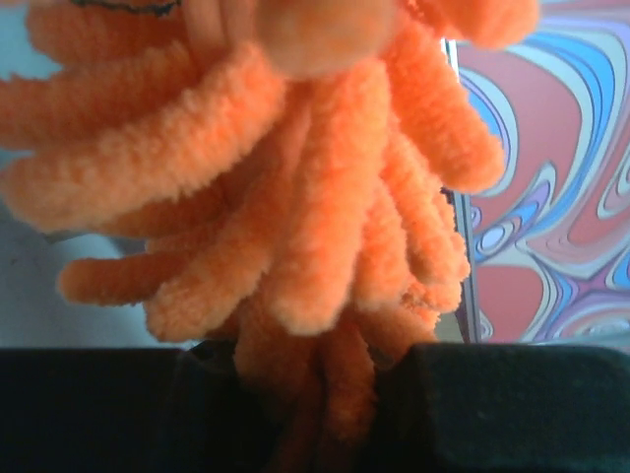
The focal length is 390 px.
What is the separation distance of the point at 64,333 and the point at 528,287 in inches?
36.58

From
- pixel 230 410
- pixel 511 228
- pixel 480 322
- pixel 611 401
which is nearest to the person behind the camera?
pixel 611 401

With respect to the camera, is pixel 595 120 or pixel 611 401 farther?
pixel 595 120

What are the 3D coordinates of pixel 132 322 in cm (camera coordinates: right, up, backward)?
(-21.0, -9.9, -44.2)

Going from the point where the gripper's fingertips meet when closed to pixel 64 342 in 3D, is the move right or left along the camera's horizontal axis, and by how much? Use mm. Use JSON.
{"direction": "left", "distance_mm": 229}

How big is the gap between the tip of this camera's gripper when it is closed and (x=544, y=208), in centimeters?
80.7

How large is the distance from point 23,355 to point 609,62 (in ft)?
2.72

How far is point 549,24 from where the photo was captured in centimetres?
59.2

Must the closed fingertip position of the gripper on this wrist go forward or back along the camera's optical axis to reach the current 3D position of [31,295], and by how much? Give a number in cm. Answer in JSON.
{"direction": "forward", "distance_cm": 18.1}

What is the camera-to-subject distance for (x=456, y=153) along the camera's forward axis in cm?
8.1

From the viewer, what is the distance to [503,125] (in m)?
0.69

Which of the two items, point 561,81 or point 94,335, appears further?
point 561,81

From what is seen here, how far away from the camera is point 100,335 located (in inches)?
15.46

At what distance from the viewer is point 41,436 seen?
30mm

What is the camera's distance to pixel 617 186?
75.3 cm

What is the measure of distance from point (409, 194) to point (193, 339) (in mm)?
56

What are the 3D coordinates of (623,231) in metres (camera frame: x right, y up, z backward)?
(0.652, 0.011, -0.809)

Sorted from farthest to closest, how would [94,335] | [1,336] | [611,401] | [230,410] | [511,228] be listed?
[511,228] → [94,335] → [1,336] → [230,410] → [611,401]

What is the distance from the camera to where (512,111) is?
677mm

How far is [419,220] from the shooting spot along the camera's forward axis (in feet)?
0.28

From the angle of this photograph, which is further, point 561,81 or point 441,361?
point 561,81

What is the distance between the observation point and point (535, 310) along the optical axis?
0.95 meters

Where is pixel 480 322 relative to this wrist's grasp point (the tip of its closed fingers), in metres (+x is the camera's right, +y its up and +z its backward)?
(0.425, -0.203, -0.835)

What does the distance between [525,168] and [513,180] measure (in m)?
0.03

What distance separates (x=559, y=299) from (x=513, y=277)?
0.448 feet

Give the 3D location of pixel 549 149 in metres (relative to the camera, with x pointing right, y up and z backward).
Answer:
(0.439, 0.162, -0.718)

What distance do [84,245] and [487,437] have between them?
17.52 inches
